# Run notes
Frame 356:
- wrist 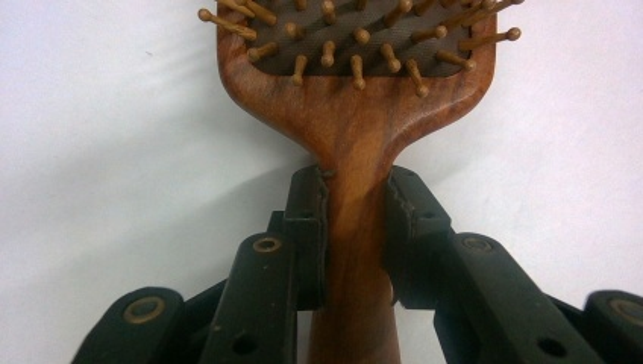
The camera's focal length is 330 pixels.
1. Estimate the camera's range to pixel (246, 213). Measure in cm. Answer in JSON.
{"estimate_cm": 12.4}
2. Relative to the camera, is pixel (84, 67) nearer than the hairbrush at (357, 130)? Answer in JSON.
{"estimate": false}
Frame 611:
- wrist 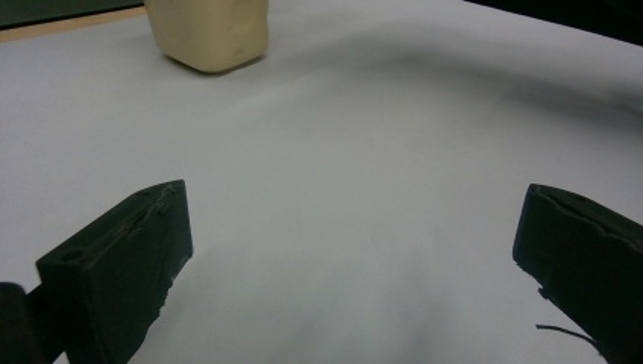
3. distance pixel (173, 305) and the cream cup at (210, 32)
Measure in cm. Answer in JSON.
{"estimate_cm": 20.7}
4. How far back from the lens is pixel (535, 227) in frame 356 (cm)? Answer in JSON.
{"estimate_cm": 12.7}
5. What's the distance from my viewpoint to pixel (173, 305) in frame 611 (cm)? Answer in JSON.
{"estimate_cm": 13.8}
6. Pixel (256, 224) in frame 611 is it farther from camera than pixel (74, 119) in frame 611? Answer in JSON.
{"estimate": false}
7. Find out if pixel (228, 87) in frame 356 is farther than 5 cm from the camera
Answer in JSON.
{"estimate": true}
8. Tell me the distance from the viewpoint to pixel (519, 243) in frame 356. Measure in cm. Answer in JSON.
{"estimate_cm": 12.6}
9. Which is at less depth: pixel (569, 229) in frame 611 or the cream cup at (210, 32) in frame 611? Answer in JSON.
{"estimate": "pixel (569, 229) in frame 611"}
